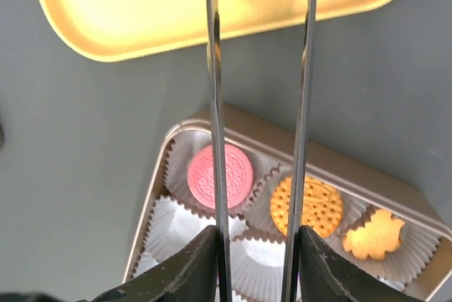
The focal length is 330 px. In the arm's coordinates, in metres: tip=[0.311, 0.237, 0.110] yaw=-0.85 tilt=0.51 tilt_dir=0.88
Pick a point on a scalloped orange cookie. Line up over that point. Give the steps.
Scalloped orange cookie: at (321, 203)
Going straight down, the gripper lands at: (269, 181)
Gap right in the image ≈ 0.035 m
Gap up in the image ≈ -0.013 m
Image right, in the arm's axes = (cos(yaw), sin(yaw)) = (cos(-0.85), sin(-0.85)) = (0.660, -0.751)
Image up, in the arm's axes = (-sin(yaw), cos(yaw)) = (0.751, 0.660)
Move = gap right × image right + gap up × image up = 0.035 × (0.660, -0.751) + (-0.013) × (0.751, 0.660) = (0.013, -0.035) m
Target = tip + move = (0.311, 0.237) + (0.013, -0.035) = (0.324, 0.202) m
Length of the move = √(0.013² + (-0.035)²) = 0.037 m
Lined up before the move (within 0.02 m)? 0.037 ≥ 0.02, so no
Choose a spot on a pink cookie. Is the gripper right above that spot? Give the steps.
Pink cookie: at (239, 174)
Going straight down, the gripper lands at: (269, 181)
Gap right in the image ≈ -0.020 m
Gap up in the image ≈ 0.002 m
Image right, in the arm's axes = (cos(yaw), sin(yaw)) = (cos(-0.85), sin(-0.85)) = (0.660, -0.751)
Image up, in the arm's axes = (-sin(yaw), cos(yaw)) = (0.751, 0.660)
Move = gap right × image right + gap up × image up = -0.020 × (0.660, -0.751) + 0.002 × (0.751, 0.660) = (-0.012, 0.016) m
Target = tip + move = (0.311, 0.237) + (-0.012, 0.016) = (0.299, 0.253) m
Length of the move = √((-0.012)² + 0.016²) = 0.02000 m
Lined up (within 0.02 m)? 0.02000 ≥ 0.02, so no
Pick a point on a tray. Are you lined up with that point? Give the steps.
Tray: at (117, 21)
Going straight down, the gripper lands at: (269, 181)
Gap right in the image ≈ -0.098 m
Gap up in the image ≈ 0.096 m
Image right, in the arm's axes = (cos(yaw), sin(yaw)) = (cos(-0.85), sin(-0.85)) = (0.660, -0.751)
Image up, in the arm's axes = (-sin(yaw), cos(yaw)) = (0.751, 0.660)
Move = gap right × image right + gap up × image up = -0.098 × (0.660, -0.751) + 0.096 × (0.751, 0.660) = (0.007, 0.137) m
Target = tip + move = (0.311, 0.237) + (0.007, 0.137) = (0.318, 0.374) m
Length of the move = √(0.007² + 0.137²) = 0.137 m
Lined up (within 0.02 m)? 0.137 ≥ 0.02, so no
